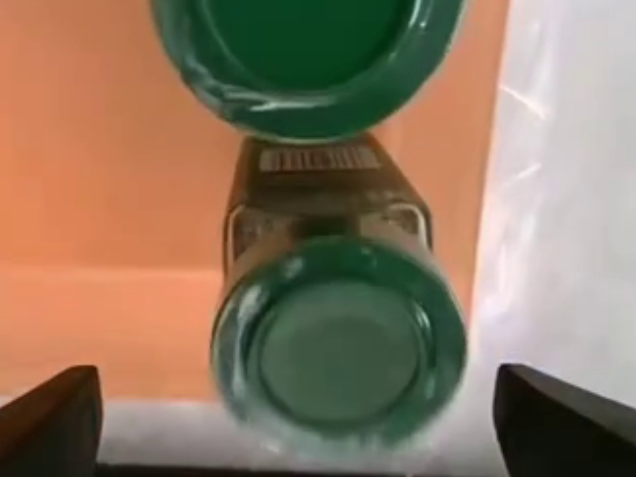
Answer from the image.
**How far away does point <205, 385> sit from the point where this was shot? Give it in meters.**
0.242 m.

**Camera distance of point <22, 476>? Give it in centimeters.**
7.1 cm.

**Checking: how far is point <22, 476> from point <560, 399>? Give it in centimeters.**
7.3 cm.

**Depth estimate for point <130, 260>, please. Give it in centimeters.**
22.3 cm.

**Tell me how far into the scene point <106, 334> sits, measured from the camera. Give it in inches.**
9.1 in.

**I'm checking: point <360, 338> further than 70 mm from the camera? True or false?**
True.

